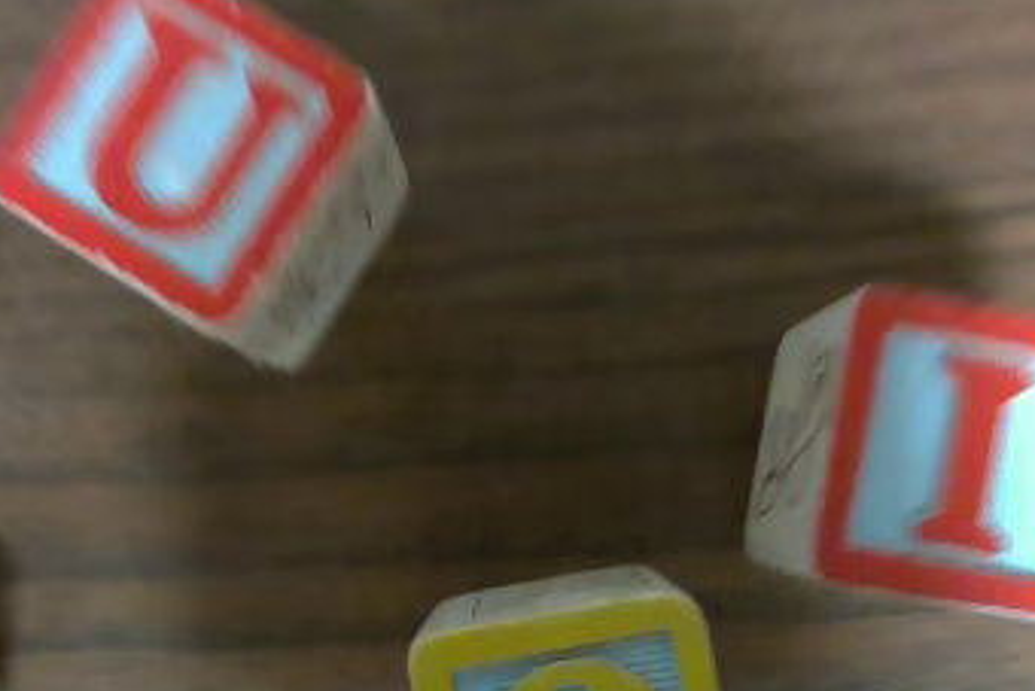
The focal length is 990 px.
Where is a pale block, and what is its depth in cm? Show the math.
Location: (190, 156)
Edges: (130, 284), (292, 30)
Apparent size = √((292 - 130)² + (284 - 30)²) = 301 px
Physical size ≈ 3.0 cm
Depth = focal length × physical size / apparent size = 990 × 3.0 / 301 = 9.9 cm
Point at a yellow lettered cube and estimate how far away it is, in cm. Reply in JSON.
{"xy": [564, 668], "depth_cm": 9.8}
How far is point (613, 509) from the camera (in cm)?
12.9
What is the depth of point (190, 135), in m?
0.098
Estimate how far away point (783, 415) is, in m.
0.120
